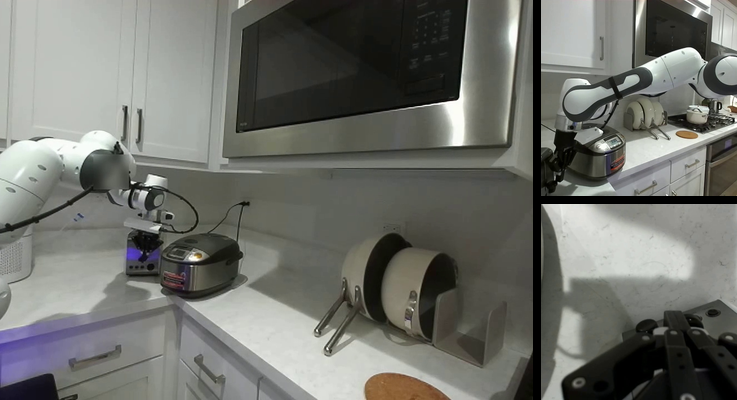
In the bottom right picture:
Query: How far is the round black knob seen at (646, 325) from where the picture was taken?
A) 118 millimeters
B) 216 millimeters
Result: B) 216 millimeters
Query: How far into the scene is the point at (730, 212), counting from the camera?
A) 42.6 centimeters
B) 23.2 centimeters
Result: B) 23.2 centimeters
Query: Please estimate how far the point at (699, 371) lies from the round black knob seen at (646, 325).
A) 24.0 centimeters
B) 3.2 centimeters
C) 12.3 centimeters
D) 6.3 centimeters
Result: C) 12.3 centimeters
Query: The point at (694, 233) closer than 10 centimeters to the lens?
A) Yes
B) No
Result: B) No
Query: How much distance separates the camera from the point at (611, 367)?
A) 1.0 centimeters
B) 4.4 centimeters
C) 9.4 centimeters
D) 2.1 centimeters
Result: C) 9.4 centimeters
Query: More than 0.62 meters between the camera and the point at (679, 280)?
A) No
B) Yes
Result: A) No
